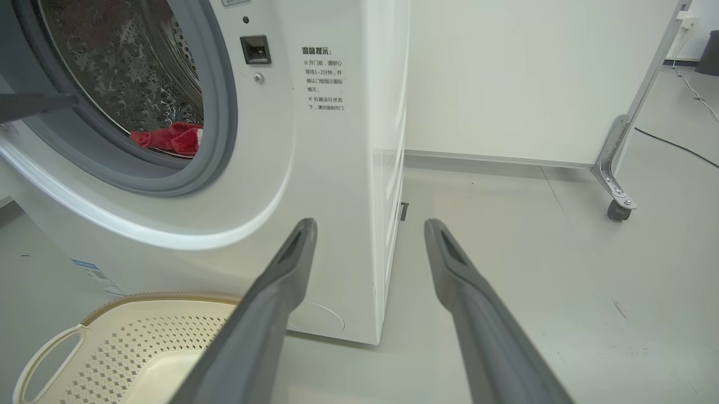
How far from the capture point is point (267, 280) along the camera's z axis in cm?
8.1

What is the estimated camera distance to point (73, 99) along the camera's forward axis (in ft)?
1.207

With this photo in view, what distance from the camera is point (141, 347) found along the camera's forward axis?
459 mm

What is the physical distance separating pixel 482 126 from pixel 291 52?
0.718 metres

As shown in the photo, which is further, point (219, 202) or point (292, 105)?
point (219, 202)

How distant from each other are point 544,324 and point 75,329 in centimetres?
76.9

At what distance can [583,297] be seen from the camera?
53.3 centimetres

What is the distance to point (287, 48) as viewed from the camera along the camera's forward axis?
205 millimetres

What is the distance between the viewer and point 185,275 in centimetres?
43.4

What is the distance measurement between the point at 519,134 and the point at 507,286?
1.509ft

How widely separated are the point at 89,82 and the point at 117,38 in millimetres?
208

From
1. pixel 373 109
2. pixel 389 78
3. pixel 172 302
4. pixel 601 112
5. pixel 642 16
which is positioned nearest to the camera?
pixel 373 109

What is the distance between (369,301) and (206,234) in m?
0.247

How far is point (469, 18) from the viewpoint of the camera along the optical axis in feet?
2.068

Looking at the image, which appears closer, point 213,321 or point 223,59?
point 223,59

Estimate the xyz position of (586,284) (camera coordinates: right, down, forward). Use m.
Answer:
(0.479, 0.132, 0.557)

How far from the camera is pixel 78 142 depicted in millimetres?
352

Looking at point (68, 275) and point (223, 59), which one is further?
point (68, 275)

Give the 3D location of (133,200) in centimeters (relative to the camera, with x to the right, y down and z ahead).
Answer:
(-31.3, -3.0, 37.1)

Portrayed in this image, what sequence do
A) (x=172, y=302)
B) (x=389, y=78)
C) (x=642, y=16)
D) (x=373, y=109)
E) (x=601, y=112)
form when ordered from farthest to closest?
(x=601, y=112) > (x=642, y=16) > (x=172, y=302) > (x=389, y=78) > (x=373, y=109)

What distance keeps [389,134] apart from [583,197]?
765 mm

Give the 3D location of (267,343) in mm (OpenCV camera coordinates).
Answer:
(-22, 30, 66)

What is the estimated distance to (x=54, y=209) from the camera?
0.395 metres
